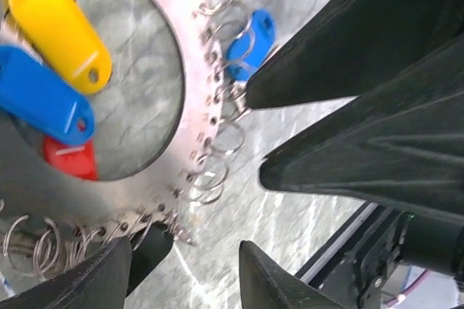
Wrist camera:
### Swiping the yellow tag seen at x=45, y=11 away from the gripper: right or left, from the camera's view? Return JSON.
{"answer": "left"}

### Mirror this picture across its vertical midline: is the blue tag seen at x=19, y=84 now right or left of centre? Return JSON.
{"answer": "right"}

